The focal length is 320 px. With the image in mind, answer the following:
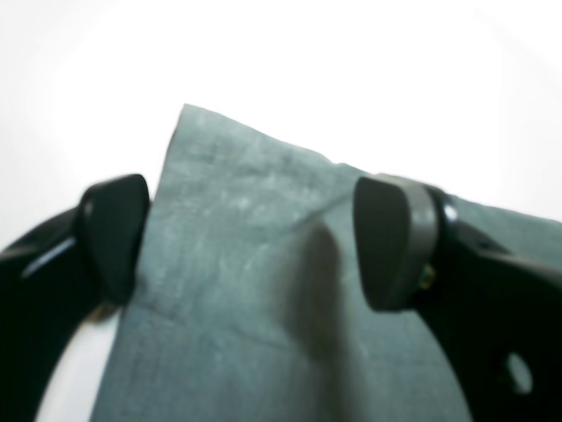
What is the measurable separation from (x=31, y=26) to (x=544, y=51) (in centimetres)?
31.8

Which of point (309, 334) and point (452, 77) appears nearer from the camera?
point (309, 334)

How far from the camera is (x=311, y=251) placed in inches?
4.37

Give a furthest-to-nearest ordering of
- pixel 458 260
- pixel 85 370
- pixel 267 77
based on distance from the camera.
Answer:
pixel 267 77
pixel 85 370
pixel 458 260

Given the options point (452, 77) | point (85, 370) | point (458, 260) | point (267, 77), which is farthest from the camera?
point (452, 77)

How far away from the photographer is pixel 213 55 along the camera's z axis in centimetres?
15.1

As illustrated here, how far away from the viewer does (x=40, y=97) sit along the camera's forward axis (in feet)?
0.392

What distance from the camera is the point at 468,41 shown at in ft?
0.710

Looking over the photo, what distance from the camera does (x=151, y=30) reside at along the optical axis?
144 millimetres

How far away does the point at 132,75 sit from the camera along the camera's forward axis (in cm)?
13.5

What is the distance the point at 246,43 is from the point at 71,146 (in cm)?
9.7

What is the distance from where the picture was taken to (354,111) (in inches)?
6.66

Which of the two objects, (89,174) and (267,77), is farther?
(267,77)

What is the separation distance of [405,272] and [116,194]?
0.073m

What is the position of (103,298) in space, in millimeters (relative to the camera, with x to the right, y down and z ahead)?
(-46, 23, 79)

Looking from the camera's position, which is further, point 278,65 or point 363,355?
point 278,65

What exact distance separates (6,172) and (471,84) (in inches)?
9.68

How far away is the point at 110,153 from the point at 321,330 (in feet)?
0.340

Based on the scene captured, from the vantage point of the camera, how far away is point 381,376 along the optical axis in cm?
10.5

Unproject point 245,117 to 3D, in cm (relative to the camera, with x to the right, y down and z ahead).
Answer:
(-1.7, -4.3, 14.7)

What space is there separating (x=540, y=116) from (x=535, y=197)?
0.062 metres

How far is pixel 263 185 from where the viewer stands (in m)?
0.113

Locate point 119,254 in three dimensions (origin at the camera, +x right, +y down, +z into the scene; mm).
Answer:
(-42, 11, 80)
